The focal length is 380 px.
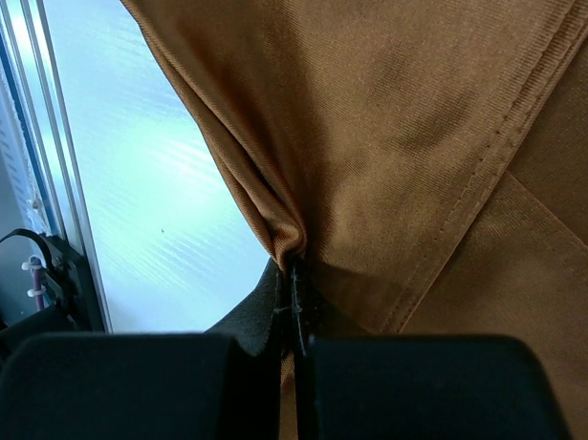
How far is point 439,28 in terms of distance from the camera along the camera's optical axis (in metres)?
0.093

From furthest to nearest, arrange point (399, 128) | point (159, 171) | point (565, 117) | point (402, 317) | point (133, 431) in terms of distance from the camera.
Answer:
1. point (159, 171)
2. point (402, 317)
3. point (399, 128)
4. point (565, 117)
5. point (133, 431)

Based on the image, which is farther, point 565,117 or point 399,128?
point 399,128

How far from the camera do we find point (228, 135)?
130 millimetres

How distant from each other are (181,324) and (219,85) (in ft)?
0.585

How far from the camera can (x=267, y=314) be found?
0.095m

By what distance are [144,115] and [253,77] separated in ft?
0.277

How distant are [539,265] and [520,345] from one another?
0.256ft

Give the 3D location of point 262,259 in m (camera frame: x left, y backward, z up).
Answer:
(0.015, -0.172, -0.018)

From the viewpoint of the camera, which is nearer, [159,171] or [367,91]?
[367,91]

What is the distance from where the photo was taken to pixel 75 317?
34.8 centimetres

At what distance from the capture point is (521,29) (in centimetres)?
8.4

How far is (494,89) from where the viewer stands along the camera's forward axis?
9.1cm

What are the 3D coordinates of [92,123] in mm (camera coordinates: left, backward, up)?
(120, -220, 57)

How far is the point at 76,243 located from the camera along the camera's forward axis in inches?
12.34

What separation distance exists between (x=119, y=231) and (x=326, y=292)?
0.175 metres

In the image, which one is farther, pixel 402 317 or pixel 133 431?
pixel 402 317

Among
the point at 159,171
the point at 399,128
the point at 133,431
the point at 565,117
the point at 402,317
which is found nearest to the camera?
the point at 133,431

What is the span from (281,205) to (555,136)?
8.2 centimetres

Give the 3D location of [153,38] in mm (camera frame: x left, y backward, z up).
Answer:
(47, -122, 60)

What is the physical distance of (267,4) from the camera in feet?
0.380

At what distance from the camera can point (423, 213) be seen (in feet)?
0.369

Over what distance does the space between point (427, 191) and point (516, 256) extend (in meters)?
0.029
